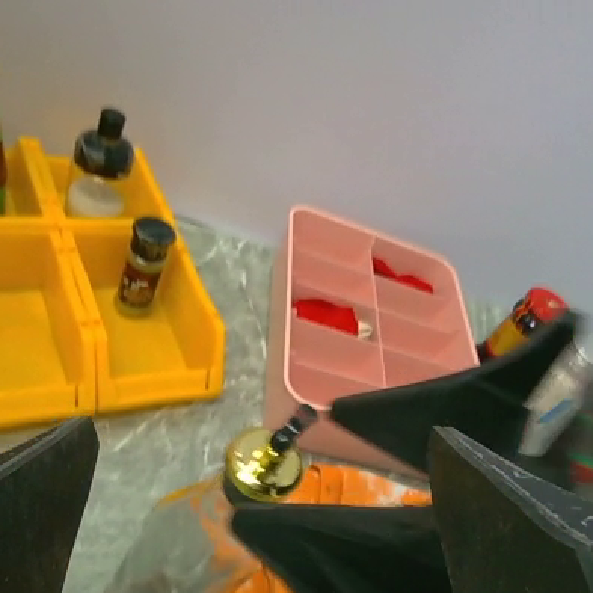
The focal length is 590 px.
**Question:** What width must the gripper clear to close on the black-lidded jar @ column 154, row 234 in metres?
**Answer:** approx. 0.036 m

**Question:** Estimate how far from the lens the black-lidded jar @ column 154, row 234 is. Measure in metres.
**Answer:** approx. 0.552 m

**Question:** What's the range from the camera to the black cap @ column 110, row 127 in metres?
**Answer:** approx. 0.576 m

